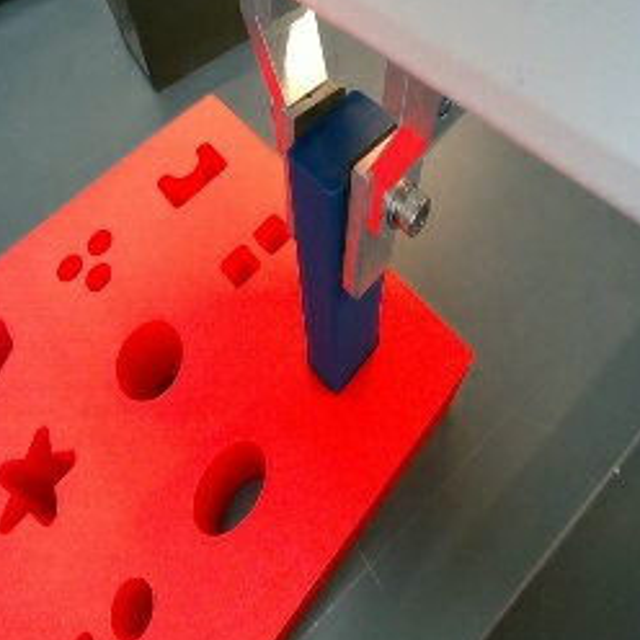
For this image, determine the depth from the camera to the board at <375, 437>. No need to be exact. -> 19 cm.
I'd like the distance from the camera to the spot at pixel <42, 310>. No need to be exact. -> 22 cm.
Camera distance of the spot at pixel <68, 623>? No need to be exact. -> 16 cm.
